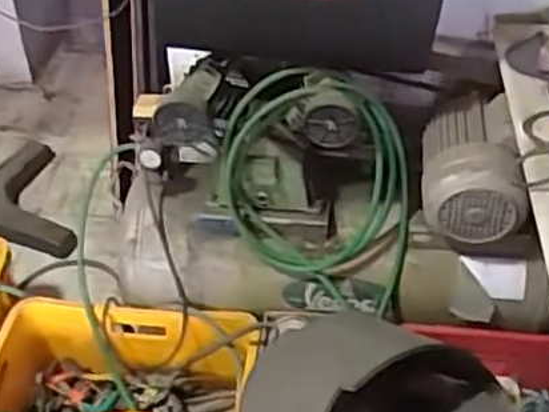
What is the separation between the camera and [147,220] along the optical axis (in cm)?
163.6

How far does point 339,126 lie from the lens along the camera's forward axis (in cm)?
140.4

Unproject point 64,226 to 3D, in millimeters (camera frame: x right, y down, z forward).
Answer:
(-596, 56, 2255)

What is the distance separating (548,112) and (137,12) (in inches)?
37.86

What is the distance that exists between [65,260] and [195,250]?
0.68 m

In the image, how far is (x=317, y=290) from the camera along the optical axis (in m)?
1.63

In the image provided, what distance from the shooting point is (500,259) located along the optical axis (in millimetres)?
1575

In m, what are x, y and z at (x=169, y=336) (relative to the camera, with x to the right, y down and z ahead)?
(-0.228, 0.284, 1.738)

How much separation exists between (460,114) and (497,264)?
316 millimetres

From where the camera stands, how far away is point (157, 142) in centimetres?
165.6

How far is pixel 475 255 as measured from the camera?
158.8 cm

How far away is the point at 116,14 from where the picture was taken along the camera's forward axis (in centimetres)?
179.7

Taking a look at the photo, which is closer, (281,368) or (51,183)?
(281,368)

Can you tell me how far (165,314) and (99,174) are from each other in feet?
2.92

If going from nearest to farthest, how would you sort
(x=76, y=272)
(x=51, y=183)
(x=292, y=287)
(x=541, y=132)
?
(x=541, y=132), (x=292, y=287), (x=76, y=272), (x=51, y=183)

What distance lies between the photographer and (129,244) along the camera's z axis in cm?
166.0

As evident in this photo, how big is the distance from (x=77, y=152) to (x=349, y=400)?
1.33m

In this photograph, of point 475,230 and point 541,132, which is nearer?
point 541,132

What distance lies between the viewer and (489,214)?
1.42 metres

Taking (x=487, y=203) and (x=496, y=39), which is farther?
(x=496, y=39)

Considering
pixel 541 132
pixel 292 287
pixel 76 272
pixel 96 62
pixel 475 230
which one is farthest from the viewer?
pixel 96 62

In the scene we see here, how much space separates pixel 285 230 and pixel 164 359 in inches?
16.50

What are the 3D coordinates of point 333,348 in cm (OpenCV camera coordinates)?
(10.1, 24.0, 133.5)
